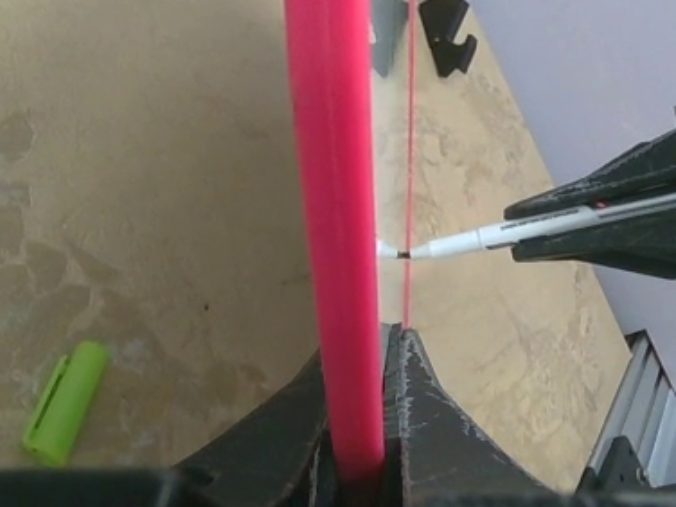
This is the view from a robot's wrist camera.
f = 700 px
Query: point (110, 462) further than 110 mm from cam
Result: yep
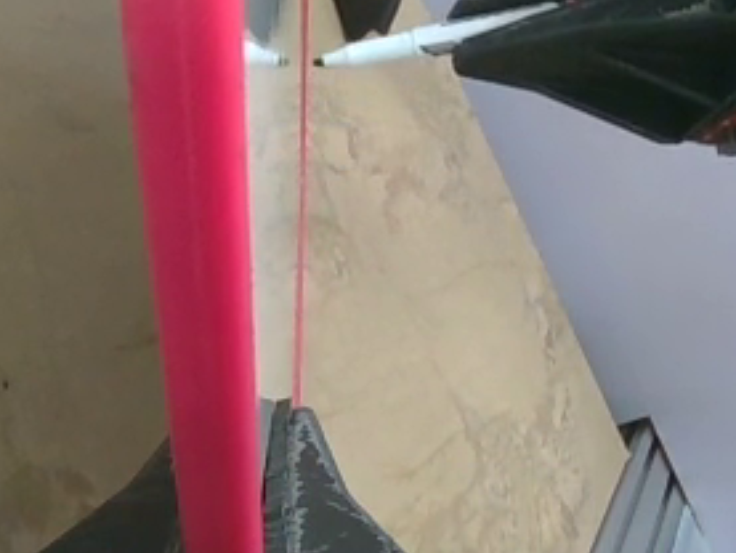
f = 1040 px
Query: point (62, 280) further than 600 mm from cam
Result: nope
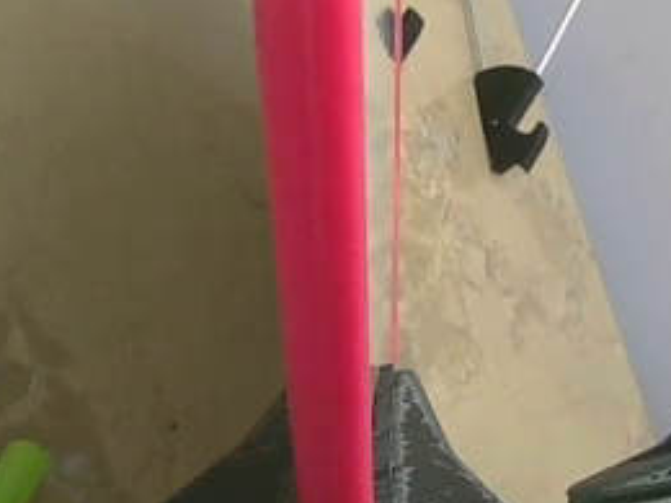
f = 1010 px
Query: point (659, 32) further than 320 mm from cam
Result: yep
